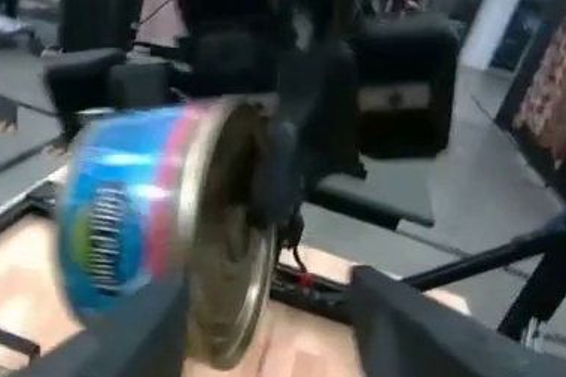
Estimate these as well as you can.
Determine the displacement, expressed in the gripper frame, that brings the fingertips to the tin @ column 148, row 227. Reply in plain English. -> 3.0 cm to the left, 0.8 cm up and 1.6 cm forward in the hand's frame.
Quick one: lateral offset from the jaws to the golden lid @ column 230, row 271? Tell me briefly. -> Estimate: 0.9 cm to the left.
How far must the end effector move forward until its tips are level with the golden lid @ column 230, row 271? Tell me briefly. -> Something like 3.7 cm.
